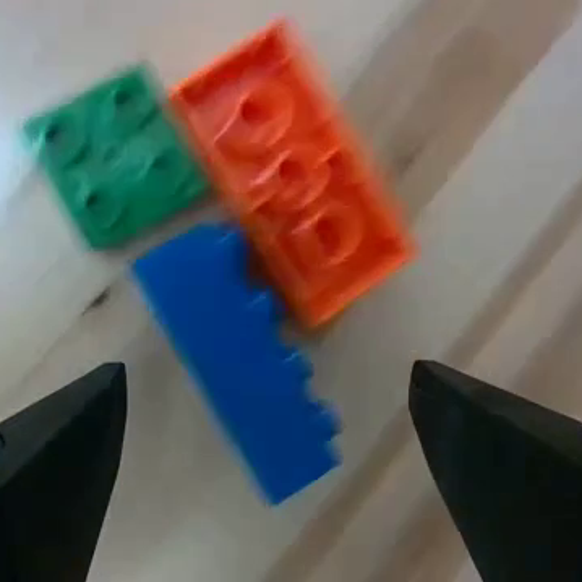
- Suppose the orange block at (302, 193) stays put and the green brick at (114, 156) is blown away from it. Would the green brick at (114, 156) drift to the right in the photo?
- No
- To pass between the blue block at (219, 315) and the green brick at (114, 156) without going around either, which side of the green brick at (114, 156) should the fingers skim past, right or left?
- Right
